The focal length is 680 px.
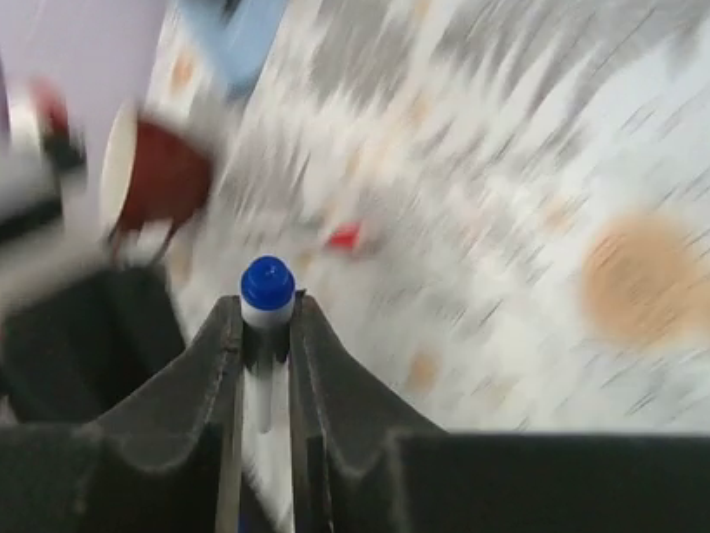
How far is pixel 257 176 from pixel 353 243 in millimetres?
160

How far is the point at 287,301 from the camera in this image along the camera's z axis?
12.8 centimetres

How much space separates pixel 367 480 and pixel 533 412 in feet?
0.798

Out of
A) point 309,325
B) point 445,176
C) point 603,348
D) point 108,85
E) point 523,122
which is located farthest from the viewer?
point 108,85

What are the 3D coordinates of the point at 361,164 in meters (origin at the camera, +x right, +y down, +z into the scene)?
(0.003, -0.059, 0.394)

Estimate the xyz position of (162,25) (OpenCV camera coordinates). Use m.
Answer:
(-0.248, -0.312, 0.842)

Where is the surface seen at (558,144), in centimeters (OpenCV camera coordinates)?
(7.9, -4.8, 27.5)

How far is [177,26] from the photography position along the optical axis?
2.498 feet

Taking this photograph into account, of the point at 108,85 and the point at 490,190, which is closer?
the point at 490,190

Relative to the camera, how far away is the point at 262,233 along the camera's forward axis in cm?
50.0

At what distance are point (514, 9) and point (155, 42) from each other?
66.4cm

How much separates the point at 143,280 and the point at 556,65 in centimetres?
18.2

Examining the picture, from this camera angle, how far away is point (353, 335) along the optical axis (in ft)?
1.265

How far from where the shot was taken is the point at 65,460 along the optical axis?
3.6 centimetres

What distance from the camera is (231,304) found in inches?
5.32

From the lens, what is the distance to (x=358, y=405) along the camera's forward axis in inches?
3.50

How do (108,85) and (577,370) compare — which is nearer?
(577,370)

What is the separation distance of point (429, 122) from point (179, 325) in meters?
0.171

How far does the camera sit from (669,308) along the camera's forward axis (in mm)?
231

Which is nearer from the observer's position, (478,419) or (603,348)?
(603,348)

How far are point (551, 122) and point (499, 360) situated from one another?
0.099 metres

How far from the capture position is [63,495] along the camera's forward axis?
35 millimetres

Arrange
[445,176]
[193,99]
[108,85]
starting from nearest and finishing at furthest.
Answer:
[445,176], [193,99], [108,85]
